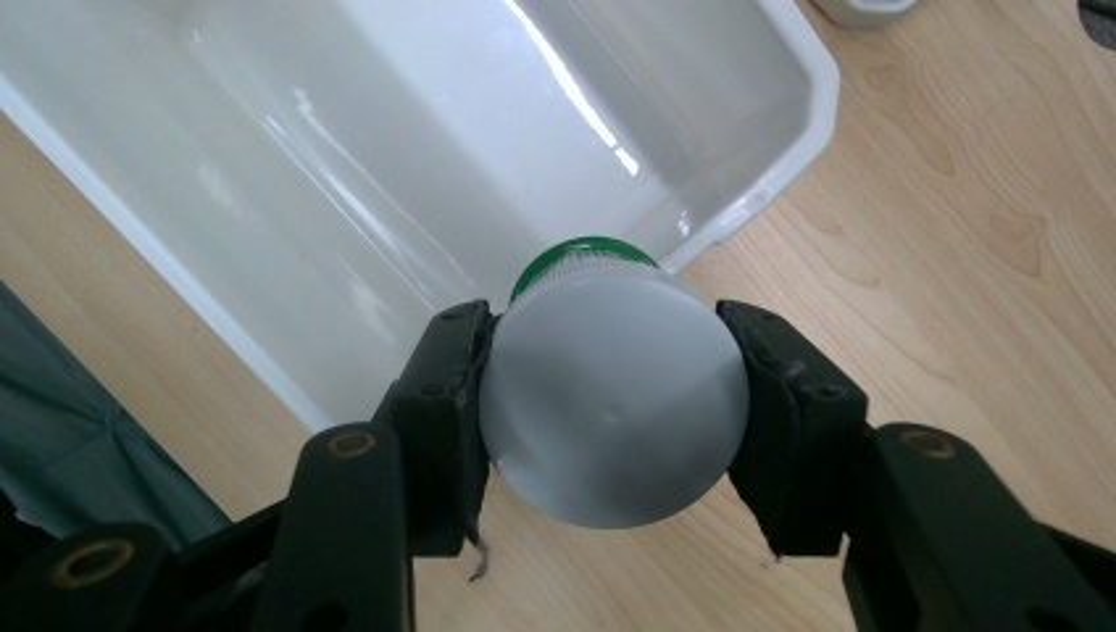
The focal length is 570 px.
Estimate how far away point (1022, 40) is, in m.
0.261
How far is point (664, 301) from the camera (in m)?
0.083
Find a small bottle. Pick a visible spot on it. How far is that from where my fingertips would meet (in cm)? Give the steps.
Where the fingertips would meet: pixel (602, 349), depth ≈ 11.2 cm
Small bottle: pixel (611, 401), depth ≈ 8.4 cm
Ahead = object depth − fingertip depth = 8.4 − 11.2 = -2.8 cm
Right of the fingertips ≈ -0.1 cm
Down from the fingertips ≈ 0.6 cm
Distance = √(ahead² + right² + down²) = √((-2.8)² + (-0.1)² + 0.6²) = 2.9 cm
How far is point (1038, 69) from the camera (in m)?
0.263
